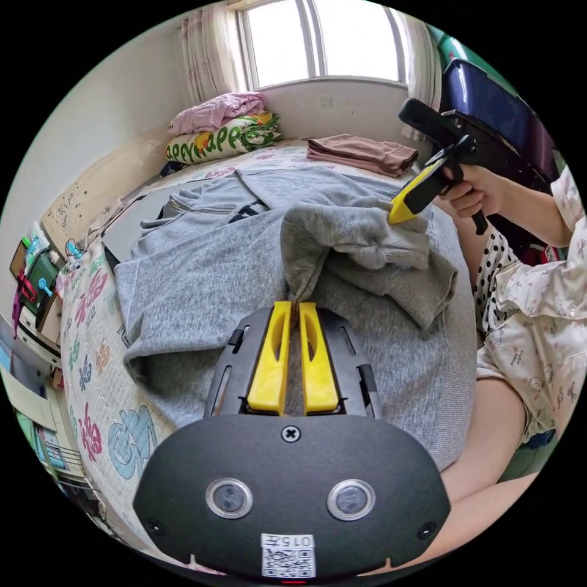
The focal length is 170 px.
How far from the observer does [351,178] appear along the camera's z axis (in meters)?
0.625

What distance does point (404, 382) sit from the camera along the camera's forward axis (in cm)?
19.1

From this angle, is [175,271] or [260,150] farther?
[260,150]

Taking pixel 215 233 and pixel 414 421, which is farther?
pixel 215 233

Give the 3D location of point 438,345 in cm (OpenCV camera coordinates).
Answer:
(22.3, 7.1, 20.8)

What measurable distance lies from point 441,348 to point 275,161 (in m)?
1.304

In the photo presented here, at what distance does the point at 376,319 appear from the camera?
240 mm

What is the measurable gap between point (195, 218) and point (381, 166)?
94.1 cm

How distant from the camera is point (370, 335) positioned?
231mm

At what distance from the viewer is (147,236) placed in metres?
0.486

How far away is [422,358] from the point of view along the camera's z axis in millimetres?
202

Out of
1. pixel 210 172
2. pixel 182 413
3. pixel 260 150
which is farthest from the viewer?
pixel 260 150

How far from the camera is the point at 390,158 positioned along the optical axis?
2.168 ft

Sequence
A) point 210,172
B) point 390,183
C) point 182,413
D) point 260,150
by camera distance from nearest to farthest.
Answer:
point 182,413 < point 390,183 < point 210,172 < point 260,150

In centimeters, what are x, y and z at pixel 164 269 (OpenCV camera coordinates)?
(-36.4, -8.3, 39.5)

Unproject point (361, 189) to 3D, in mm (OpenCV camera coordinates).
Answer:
(224, -369, 484)

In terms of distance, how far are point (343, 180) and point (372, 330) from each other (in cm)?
59.1

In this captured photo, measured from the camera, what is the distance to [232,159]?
1305mm

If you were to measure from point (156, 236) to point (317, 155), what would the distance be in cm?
103.2

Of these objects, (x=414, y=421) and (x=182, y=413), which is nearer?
(x=414, y=421)

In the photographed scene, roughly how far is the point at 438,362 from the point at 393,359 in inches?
3.07

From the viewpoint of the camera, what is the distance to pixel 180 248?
1.409 feet

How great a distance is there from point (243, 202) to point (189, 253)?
0.876 feet
